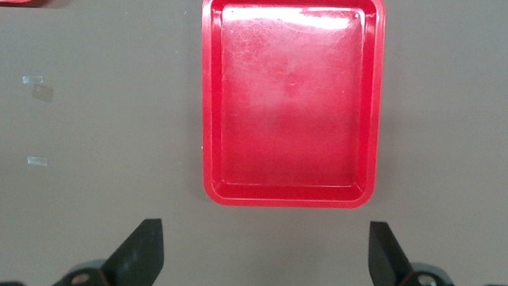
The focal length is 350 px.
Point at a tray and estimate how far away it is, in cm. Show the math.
Position in the image: (293, 54)
Edge pixels: (204, 93), (379, 98)
Apparent span = sqrt((379 - 204)^2 + (98 - 93)^2) = 175 px
Physical span: about 26.3 cm
Distance = focal length * physical span / apparent span = 350 * 26.3 / 175 = 52.6 cm
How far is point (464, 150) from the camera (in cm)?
56.6
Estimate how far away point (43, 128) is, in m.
0.553
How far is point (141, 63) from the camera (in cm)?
54.1
